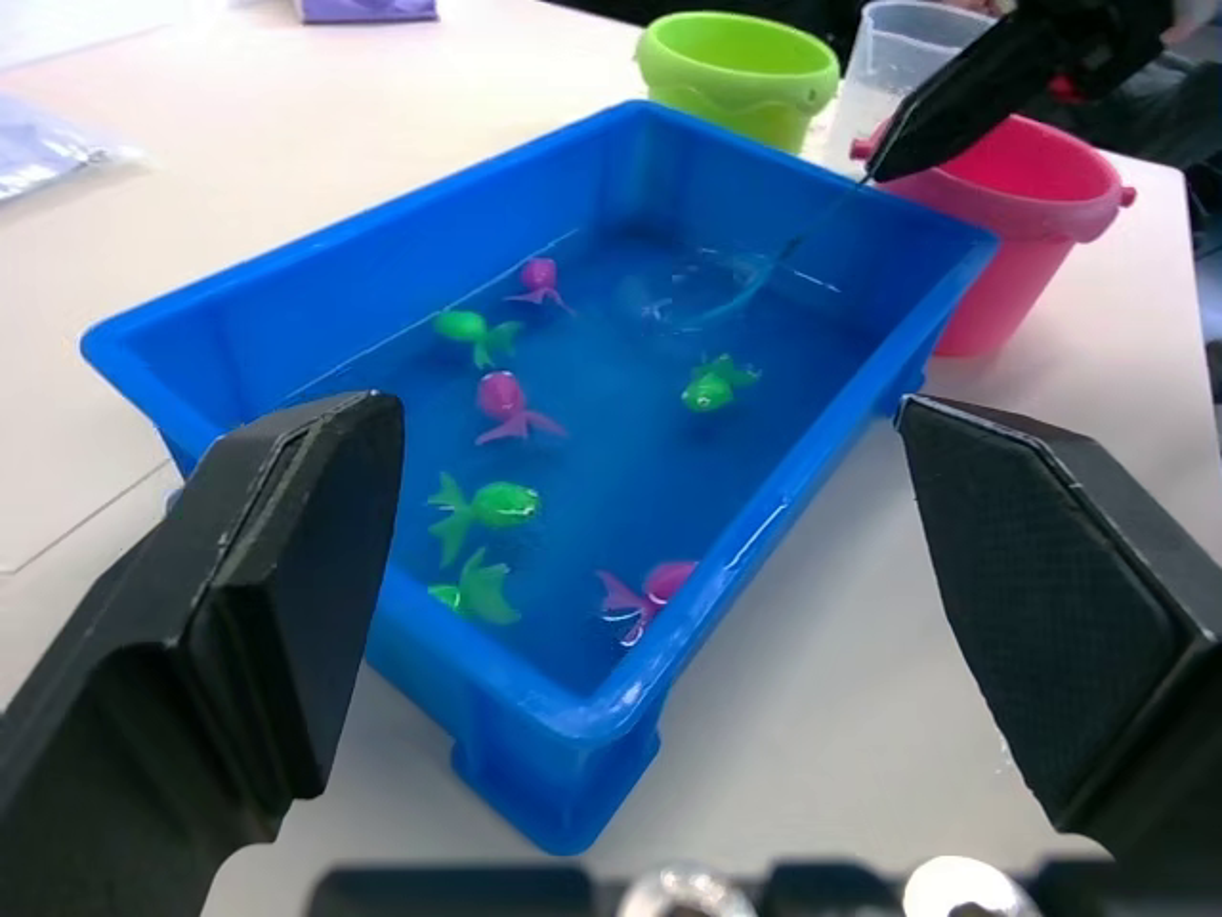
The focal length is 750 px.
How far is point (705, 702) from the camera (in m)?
0.221
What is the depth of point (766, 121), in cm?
38.4
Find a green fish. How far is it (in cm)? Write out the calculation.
Pixel: (461, 325)
Endpoints: (437, 331), (512, 347)
Span in pixels = √((512 - 437)² + (347 - 331)²) = 77 px
Real span ≈ 3.2 cm
Depth = focal length · real span / span in pixels = 750 · 3.2 / 77 = 31.2 cm
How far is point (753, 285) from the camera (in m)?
0.368
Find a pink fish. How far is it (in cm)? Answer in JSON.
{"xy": [499, 396], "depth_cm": 28.2}
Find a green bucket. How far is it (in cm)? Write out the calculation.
Pixel: (739, 90)
Endpoints: (644, 33), (826, 103)
Span in pixels = √((826 - 644)² + (103 - 33)²) = 195 px
Real span ≈ 10.6 cm
Depth = focal length · real span / span in pixels = 750 · 10.6 / 195 = 40.8 cm
